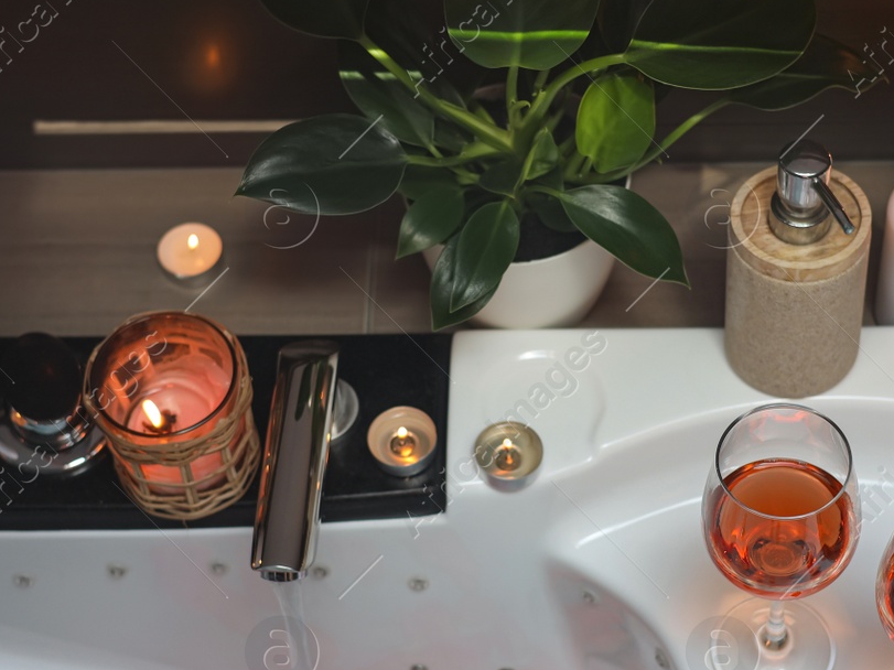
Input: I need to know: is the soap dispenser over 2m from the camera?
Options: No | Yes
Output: No
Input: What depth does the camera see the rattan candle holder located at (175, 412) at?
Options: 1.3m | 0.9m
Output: 1.3m
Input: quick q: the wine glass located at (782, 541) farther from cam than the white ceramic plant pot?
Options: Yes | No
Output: No
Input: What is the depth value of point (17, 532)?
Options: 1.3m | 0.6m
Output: 1.3m
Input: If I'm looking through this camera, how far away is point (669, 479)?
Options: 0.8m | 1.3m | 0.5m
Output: 1.3m
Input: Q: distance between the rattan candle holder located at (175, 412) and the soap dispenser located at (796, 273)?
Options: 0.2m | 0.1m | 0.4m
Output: 0.4m
